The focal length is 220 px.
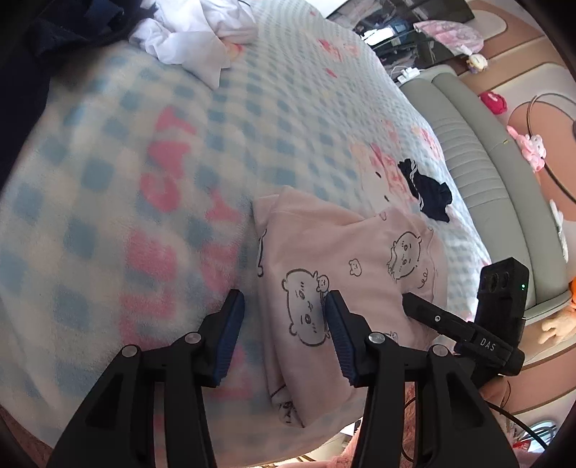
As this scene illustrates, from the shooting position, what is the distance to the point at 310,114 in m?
0.213

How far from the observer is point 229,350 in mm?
77

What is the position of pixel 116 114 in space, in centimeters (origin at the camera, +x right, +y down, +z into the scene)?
(-8.6, -6.5, 7.7)

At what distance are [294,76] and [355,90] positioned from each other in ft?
1.117

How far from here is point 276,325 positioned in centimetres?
9.8

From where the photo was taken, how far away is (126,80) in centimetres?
8.3

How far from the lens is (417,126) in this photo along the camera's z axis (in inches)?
25.16

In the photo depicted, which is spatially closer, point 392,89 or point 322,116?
point 322,116

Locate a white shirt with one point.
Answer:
(194,36)

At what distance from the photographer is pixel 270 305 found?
10.1 cm

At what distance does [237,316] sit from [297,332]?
1.20 inches

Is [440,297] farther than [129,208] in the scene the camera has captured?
Yes

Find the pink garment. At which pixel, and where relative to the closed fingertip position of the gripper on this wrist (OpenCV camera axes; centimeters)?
(345, 273), offset (3.8, -1.4, -0.1)

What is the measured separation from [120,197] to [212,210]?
46mm

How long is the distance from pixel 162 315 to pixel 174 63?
0.170 metres

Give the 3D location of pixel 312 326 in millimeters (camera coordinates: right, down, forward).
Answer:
(15, 44, 105)

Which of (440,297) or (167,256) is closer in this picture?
(167,256)

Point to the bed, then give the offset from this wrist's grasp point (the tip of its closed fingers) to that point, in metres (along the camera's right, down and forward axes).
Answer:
(151, 179), offset (-0.060, -0.062, -0.043)

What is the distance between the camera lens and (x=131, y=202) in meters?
0.078

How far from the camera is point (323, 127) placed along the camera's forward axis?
0.715ft
